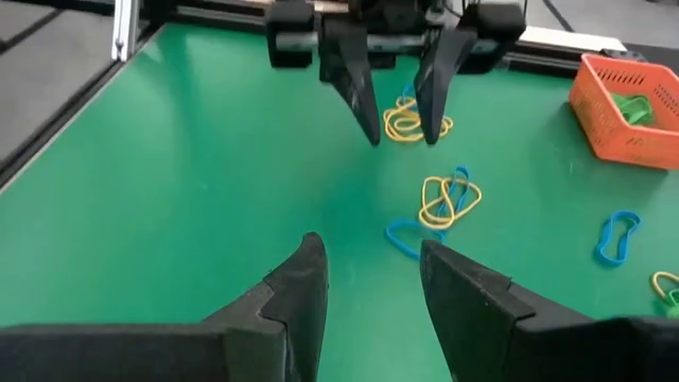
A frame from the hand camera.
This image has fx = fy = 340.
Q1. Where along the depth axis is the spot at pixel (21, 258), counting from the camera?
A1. ~257 millimetres

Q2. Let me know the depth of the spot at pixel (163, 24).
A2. ~495 millimetres

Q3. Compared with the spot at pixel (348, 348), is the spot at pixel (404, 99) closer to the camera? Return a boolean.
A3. false

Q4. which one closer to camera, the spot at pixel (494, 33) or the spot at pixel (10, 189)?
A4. the spot at pixel (494, 33)

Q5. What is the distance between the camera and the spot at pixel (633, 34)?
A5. ~2711 millimetres

